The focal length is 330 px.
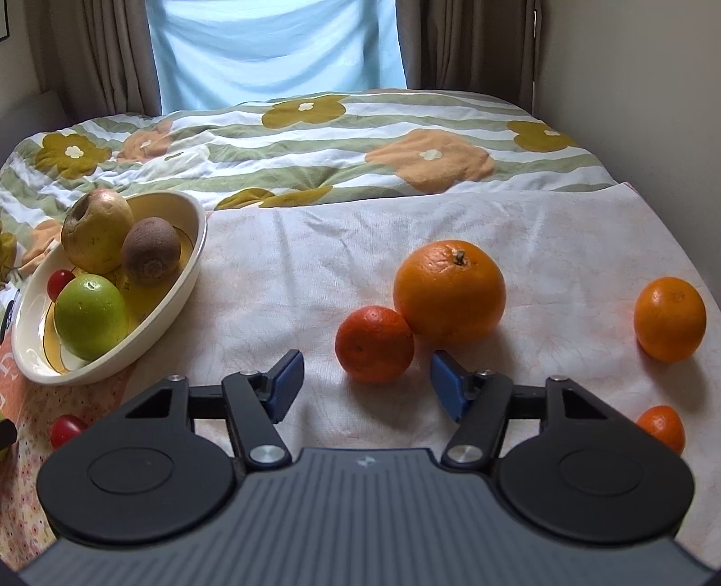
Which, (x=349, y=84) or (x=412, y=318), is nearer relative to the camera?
(x=412, y=318)

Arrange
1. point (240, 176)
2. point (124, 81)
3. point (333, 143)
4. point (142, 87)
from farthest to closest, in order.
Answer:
point (142, 87), point (124, 81), point (333, 143), point (240, 176)

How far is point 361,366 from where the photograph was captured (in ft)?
0.41

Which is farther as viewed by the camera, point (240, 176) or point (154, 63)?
point (154, 63)

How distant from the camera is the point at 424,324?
163 millimetres

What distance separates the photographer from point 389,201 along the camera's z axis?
28.5 cm

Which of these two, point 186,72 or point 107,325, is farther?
point 186,72

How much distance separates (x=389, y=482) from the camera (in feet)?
0.17

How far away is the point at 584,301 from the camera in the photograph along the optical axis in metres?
0.20

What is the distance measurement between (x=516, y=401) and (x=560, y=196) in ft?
0.90

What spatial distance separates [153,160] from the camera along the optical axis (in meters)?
0.84

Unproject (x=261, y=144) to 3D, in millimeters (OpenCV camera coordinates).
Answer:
(-272, -351, 812)

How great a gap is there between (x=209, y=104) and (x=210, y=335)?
1.52 meters

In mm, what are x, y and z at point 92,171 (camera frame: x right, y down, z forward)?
(-898, -350, 798)

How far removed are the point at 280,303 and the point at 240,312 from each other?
0.03 meters

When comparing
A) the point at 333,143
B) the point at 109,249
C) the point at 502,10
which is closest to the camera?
the point at 109,249

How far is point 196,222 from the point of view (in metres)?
0.22

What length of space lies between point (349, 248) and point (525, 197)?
0.18 metres

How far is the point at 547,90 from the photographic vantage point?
1018 millimetres

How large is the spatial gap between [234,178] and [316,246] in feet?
1.91

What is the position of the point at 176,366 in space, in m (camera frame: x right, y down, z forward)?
(-0.113, 0.054, 0.175)

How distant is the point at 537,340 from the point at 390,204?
161 mm

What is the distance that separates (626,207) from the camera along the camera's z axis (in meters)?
0.26
